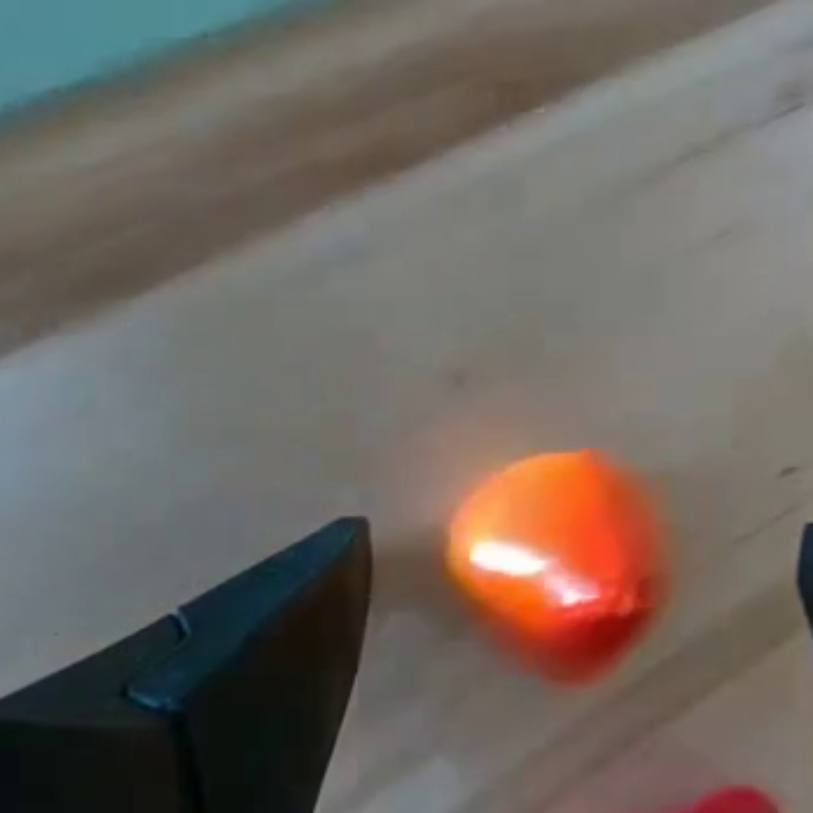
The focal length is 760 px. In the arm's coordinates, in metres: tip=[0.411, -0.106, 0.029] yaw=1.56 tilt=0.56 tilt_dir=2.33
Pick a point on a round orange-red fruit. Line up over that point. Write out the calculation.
Round orange-red fruit: at (557, 538)
Going straight down, the gripper lands at: (581, 559)
Gap right in the image ≈ -0.007 m
Gap up in the image ≈ 0.004 m
Image right, in the arm's axes = (cos(yaw), sin(yaw)) = (cos(1.56), sin(1.56)) = (0.011, 1.000)
Image up, in the arm's axes = (-sin(yaw), cos(yaw)) = (-1.000, 0.011)
Move = gap right × image right + gap up × image up = -0.007 × (0.011, 1.000) + 0.004 × (-1.000, 0.011) = (-0.004, -0.007) m
New position = tip + move = (0.411, -0.106) + (-0.004, -0.007) = (0.407, -0.113) m
Distance to move = √((-0.004)² + (-0.007)²) = 0.008 m
Lined up before the move (within 0.02 m)? 0.008 < 0.02, so yes
